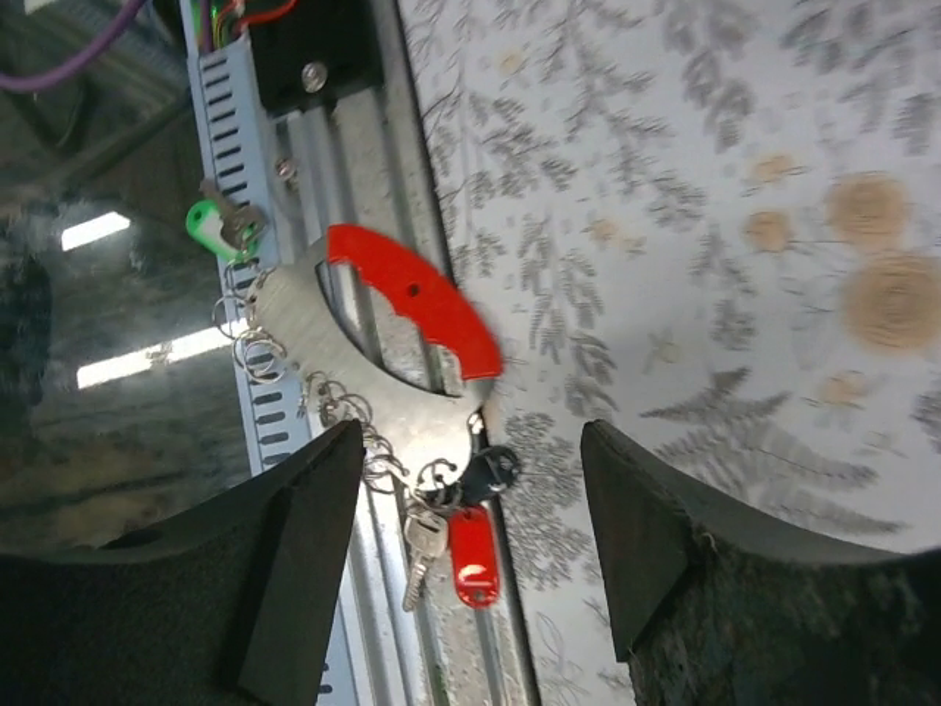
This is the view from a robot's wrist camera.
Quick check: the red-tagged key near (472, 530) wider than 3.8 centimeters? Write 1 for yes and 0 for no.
0
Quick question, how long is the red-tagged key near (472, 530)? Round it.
Approx. 5 centimeters
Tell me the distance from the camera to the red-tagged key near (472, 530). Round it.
Approx. 27 centimeters
